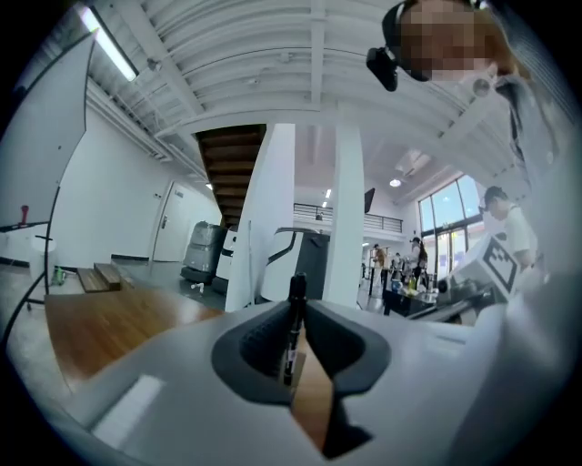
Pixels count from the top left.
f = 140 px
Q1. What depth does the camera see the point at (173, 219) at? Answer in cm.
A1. 272

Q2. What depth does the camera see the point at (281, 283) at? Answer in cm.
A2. 131

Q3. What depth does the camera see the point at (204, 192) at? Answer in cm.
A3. 362

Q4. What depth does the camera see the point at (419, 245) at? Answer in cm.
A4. 249

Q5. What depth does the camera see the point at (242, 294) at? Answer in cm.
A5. 119

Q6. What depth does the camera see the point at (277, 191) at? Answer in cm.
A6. 206

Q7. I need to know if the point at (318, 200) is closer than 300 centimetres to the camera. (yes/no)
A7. no

